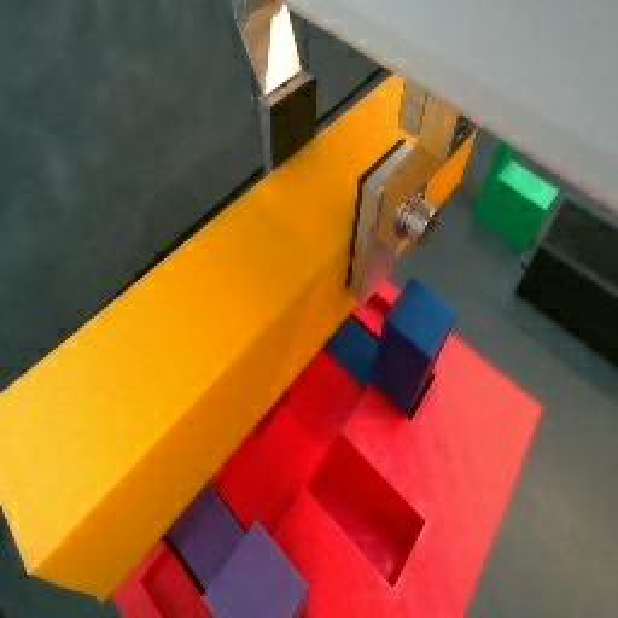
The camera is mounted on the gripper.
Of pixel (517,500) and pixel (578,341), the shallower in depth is pixel (517,500).
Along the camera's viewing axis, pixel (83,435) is 8.9 cm out.
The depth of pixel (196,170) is 38.2 cm.
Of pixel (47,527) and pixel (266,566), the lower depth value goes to pixel (47,527).
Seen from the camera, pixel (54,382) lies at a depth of 9.5 cm.
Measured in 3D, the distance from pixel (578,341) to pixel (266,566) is 32.3 cm.
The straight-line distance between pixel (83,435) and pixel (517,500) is 28.7 cm.
